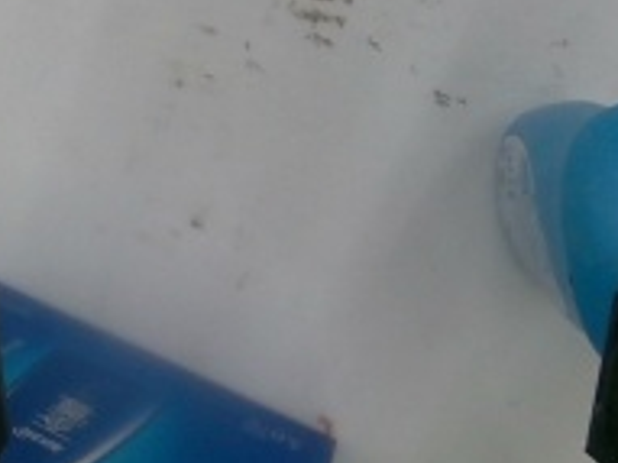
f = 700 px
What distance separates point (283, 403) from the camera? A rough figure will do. 40 centimeters
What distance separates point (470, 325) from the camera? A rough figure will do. 38 centimeters
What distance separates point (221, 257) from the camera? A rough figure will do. 39 centimeters
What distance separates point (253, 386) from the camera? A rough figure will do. 40 centimeters
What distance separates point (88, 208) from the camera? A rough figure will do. 40 centimeters
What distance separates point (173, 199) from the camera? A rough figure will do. 39 centimeters
